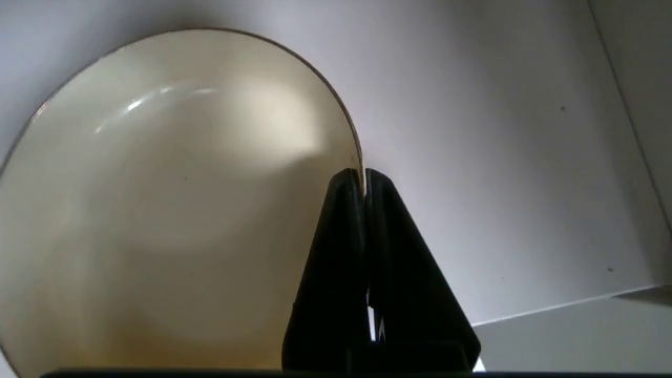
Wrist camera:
viewer distance to the spot at pixel (669, 238) (centimeters): 16.9
